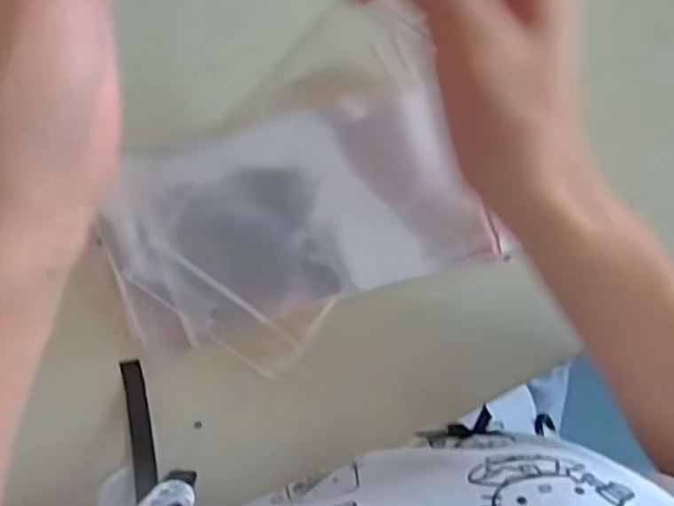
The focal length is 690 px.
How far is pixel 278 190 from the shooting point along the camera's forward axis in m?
0.35

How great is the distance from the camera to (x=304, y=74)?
34.8 centimetres

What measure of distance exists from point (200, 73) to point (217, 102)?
0.02 m

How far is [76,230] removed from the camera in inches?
7.77

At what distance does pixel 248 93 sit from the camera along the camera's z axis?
1.130ft

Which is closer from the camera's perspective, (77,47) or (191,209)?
(77,47)

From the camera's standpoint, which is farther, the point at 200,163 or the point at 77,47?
the point at 200,163

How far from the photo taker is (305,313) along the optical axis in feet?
1.17

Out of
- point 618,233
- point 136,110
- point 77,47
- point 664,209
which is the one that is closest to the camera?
point 77,47

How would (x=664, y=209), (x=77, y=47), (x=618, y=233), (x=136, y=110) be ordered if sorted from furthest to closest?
(x=664, y=209), (x=136, y=110), (x=618, y=233), (x=77, y=47)

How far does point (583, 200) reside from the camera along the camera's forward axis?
0.25m

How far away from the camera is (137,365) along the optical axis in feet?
1.13

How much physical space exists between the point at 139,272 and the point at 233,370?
0.07m

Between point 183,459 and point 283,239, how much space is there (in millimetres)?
120

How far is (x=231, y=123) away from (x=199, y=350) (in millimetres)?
114

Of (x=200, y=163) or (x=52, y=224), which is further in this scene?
(x=200, y=163)

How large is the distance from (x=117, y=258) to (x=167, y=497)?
0.405 ft

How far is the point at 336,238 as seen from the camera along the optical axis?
0.36 meters

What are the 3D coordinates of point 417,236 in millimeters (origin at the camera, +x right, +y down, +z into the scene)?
(42, -9, 360)

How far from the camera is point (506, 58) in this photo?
21.7cm

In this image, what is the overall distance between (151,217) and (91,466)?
0.409 ft

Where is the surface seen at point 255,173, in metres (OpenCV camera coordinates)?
(-0.042, -0.040, 0.350)

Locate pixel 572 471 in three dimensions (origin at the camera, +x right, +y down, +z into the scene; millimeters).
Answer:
(85, 79, 250)
